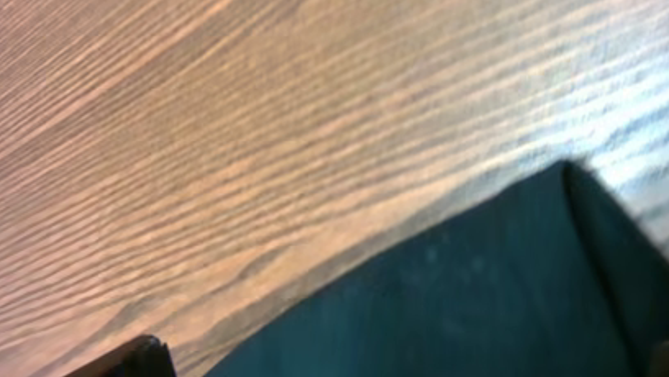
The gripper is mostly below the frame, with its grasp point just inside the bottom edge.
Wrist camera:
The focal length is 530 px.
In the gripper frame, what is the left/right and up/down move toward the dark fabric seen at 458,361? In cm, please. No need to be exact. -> 1 cm right and 5 cm down
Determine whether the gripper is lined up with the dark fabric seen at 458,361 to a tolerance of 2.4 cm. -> No
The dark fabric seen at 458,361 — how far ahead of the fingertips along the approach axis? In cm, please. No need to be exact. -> 5 cm
